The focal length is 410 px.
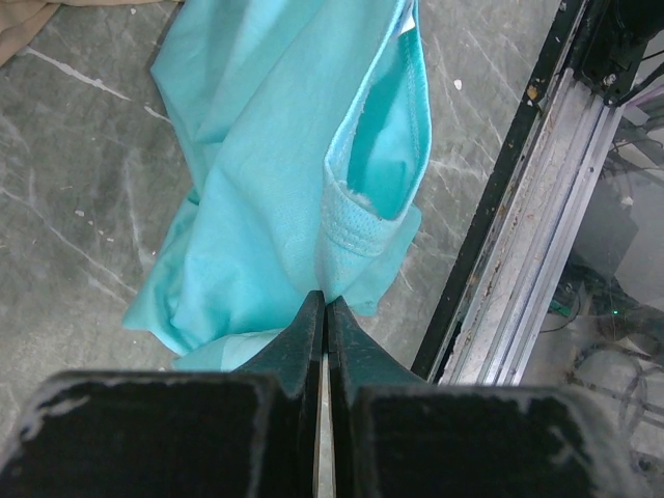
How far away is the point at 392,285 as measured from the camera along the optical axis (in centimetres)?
39.1

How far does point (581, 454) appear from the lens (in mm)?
31

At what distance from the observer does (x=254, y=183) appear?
22.2 centimetres

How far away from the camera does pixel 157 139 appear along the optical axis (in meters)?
0.338

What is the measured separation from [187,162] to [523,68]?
36.2 centimetres

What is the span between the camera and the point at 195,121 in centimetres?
31.6

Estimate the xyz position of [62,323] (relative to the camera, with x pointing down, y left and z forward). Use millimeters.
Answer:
(57, 213, 319)

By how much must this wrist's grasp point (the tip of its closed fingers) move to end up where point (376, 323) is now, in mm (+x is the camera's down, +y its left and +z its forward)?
(49, -42, 237)

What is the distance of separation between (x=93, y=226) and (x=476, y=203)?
354 millimetres

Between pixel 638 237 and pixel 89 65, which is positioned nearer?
pixel 89 65

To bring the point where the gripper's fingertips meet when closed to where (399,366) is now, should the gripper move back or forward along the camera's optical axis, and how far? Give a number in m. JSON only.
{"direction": "back", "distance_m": 0.063}

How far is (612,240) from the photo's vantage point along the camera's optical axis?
100.5 cm

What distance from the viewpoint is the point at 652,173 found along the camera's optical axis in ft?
3.460

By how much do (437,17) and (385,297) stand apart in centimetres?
28.6

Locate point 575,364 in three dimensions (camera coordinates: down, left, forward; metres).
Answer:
(0.358, -0.775, 1.275)

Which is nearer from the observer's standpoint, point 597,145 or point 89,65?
point 89,65

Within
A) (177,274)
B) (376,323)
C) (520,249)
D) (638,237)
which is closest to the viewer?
(177,274)

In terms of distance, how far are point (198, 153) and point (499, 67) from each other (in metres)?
0.322

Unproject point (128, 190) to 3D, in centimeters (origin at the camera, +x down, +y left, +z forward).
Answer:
(-5.0, 16.7, 33.2)

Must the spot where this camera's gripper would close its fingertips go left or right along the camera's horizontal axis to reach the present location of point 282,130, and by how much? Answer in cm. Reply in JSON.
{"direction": "left", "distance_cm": 2.7}

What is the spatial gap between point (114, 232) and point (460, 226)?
31.8cm

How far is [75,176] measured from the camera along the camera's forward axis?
322 millimetres

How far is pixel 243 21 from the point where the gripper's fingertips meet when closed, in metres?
0.248

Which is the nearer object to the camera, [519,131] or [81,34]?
[81,34]

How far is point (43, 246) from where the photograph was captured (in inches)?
12.44

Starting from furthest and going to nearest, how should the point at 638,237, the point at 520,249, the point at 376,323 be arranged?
1. the point at 638,237
2. the point at 520,249
3. the point at 376,323

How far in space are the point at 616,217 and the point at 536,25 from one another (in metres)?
0.770
